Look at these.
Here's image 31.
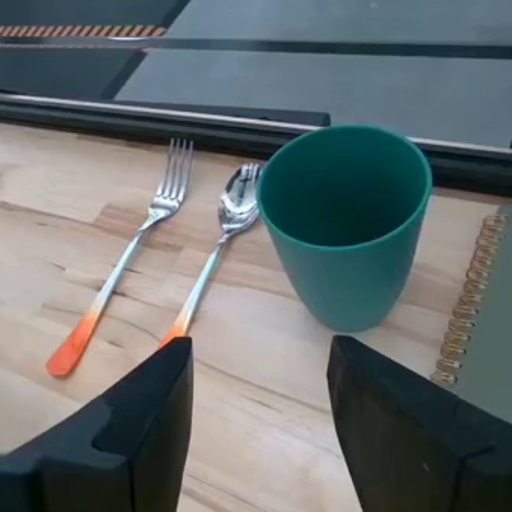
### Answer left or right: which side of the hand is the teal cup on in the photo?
right

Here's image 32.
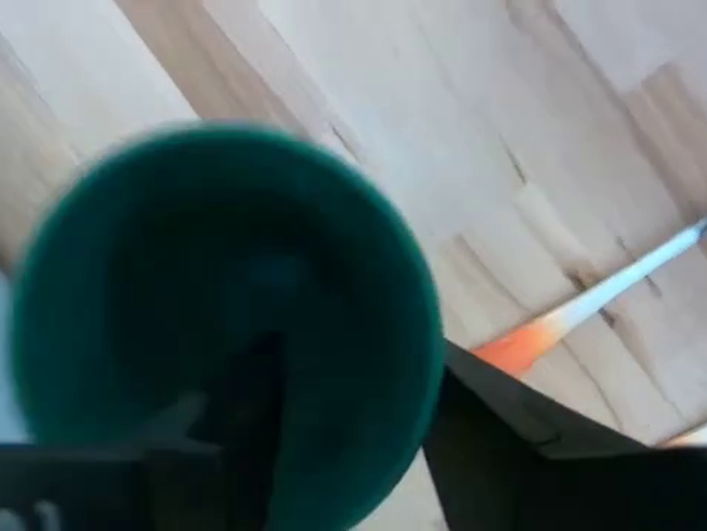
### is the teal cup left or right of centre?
left

